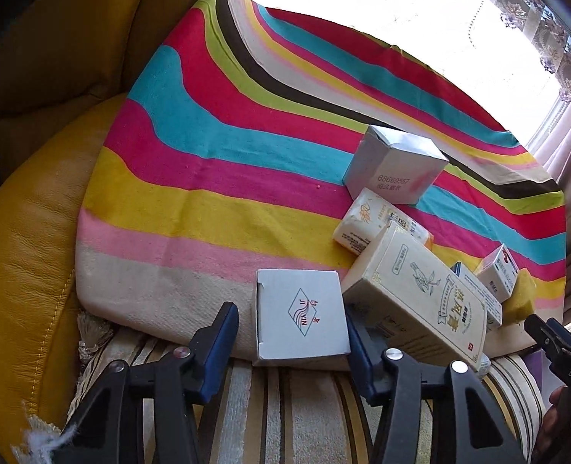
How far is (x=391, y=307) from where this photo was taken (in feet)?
0.322

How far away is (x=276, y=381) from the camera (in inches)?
4.29

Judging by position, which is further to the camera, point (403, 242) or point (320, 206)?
point (320, 206)

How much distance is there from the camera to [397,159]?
0.538ft

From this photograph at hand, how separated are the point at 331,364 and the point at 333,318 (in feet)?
0.159

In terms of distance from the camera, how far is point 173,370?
2.42 inches

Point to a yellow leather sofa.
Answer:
[28, 219]

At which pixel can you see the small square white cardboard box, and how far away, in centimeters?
[300,317], 9.1 centimeters

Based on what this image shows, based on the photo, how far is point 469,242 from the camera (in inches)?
8.75

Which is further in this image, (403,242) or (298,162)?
(298,162)

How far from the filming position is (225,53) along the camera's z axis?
0.229 metres

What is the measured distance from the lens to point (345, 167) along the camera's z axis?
233mm

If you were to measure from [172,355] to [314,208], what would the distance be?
149 mm

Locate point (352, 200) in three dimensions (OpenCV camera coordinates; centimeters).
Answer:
(6.0, -2.8, 20.5)

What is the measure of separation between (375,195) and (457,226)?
15.2 centimetres

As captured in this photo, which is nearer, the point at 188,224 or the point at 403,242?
the point at 403,242

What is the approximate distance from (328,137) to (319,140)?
20 mm

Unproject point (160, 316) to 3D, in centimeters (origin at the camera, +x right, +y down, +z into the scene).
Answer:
(-7.2, 4.7, 11.5)

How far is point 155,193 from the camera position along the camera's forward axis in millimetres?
160

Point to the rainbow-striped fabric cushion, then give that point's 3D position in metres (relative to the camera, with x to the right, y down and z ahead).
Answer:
(222, 165), at (-0.054, -0.058, 0.194)
